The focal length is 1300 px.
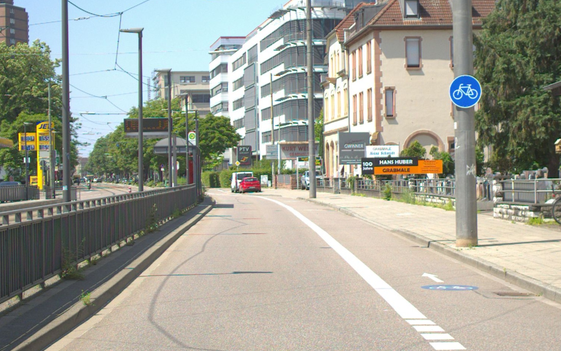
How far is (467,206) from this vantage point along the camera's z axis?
41865mm

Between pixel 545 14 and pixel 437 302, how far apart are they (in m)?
34.7

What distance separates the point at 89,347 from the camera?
11.0 metres

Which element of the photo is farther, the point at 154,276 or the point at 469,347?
the point at 154,276

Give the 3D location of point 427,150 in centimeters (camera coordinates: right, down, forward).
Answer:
(877, -146, 7712)

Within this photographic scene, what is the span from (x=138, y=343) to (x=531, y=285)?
7515 mm

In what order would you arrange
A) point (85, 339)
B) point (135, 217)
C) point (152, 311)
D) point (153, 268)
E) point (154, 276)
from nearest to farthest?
point (85, 339) → point (152, 311) → point (154, 276) → point (153, 268) → point (135, 217)

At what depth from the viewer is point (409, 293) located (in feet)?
54.6

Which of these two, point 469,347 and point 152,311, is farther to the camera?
point 152,311

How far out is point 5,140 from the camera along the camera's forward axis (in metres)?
43.4

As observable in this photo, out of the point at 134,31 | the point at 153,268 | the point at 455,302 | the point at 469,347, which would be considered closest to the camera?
the point at 469,347

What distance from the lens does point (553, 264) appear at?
19836mm

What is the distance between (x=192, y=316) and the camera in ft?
45.1

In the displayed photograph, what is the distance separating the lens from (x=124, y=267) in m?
18.9

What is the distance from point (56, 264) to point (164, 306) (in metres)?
1.54

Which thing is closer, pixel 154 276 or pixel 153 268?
pixel 154 276

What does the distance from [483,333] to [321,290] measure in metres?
4.93

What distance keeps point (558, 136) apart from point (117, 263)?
30340 millimetres

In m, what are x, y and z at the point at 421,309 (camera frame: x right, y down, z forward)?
(1.58, 1.49, 14.48)

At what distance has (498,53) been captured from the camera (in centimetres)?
4956

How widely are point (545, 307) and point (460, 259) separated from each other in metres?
8.24

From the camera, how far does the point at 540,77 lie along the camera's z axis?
49.4 m

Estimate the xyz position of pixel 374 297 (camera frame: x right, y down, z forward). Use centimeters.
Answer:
(117, 150, 1603)
